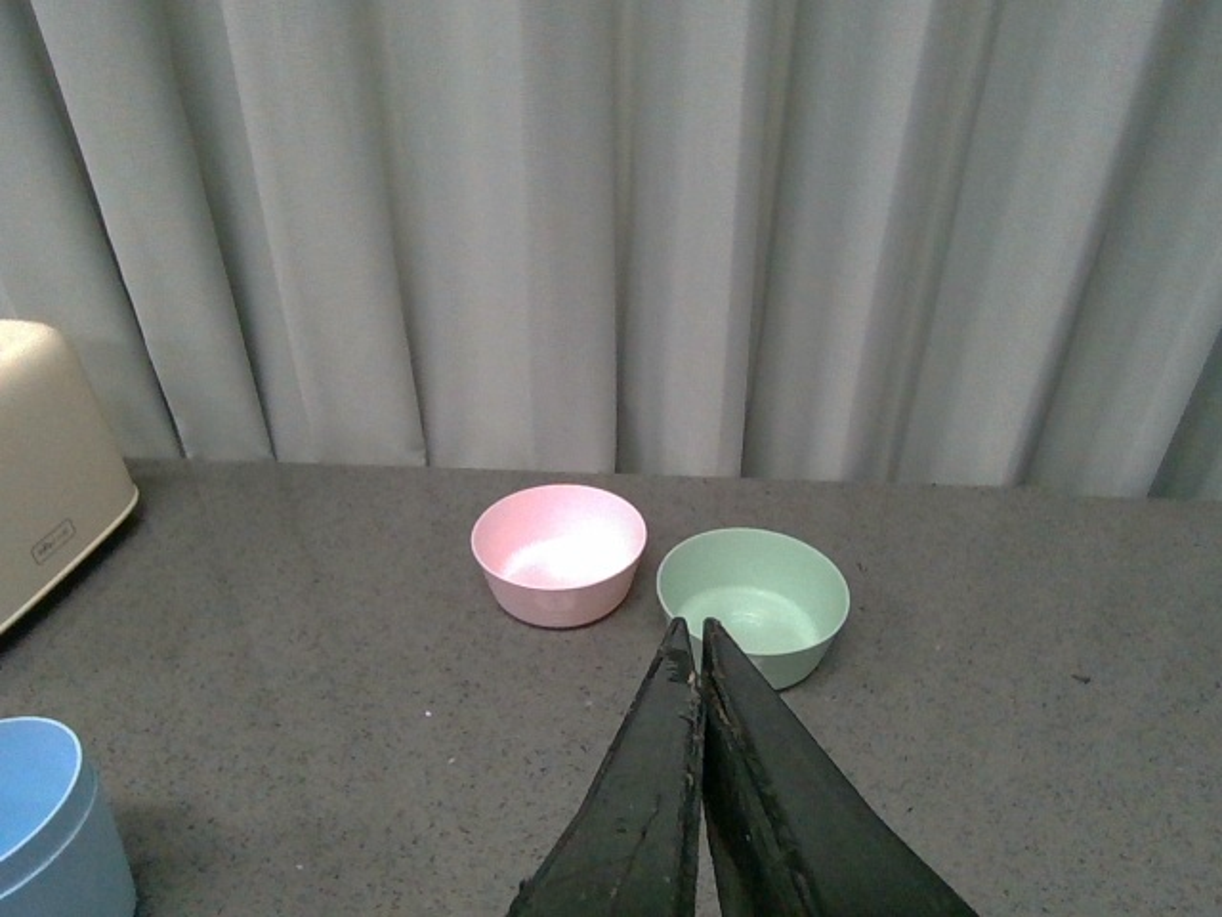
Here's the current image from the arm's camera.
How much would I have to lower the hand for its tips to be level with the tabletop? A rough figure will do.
~29 cm
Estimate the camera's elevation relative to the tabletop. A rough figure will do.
~36 cm
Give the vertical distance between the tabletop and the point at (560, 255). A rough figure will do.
~20 cm
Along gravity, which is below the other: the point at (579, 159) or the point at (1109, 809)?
The point at (1109, 809)
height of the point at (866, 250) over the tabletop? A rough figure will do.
~20 cm
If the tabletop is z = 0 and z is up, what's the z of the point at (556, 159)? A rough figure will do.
~27 cm
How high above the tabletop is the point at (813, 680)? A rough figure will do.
~0 cm
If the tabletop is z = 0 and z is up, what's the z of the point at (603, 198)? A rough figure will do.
~24 cm
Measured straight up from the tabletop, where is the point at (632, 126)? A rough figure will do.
~29 cm
